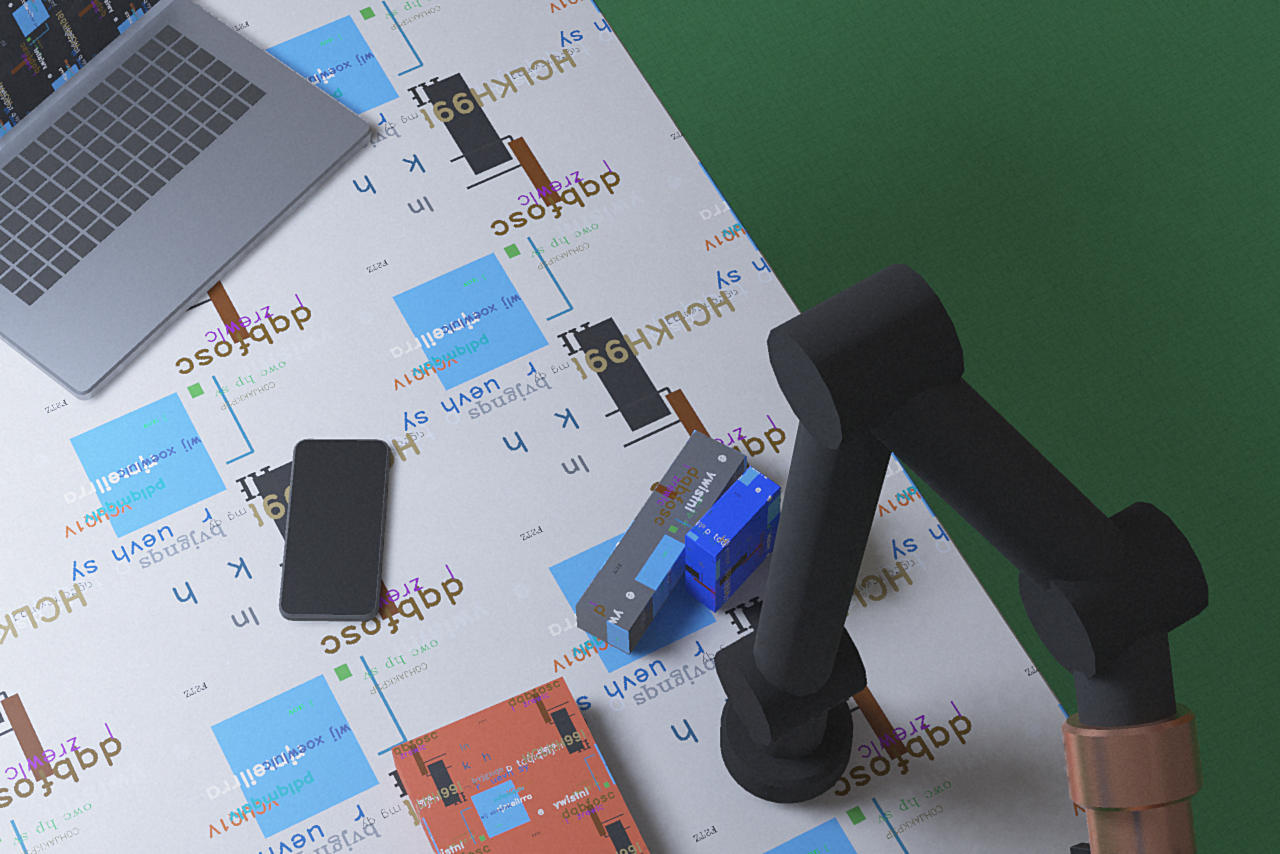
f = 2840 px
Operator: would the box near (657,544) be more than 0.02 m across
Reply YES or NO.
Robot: YES
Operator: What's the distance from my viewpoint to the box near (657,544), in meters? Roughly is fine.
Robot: 2.0 m
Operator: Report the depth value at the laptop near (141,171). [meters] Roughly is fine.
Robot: 2.2 m
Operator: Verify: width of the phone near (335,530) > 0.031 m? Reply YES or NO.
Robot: YES
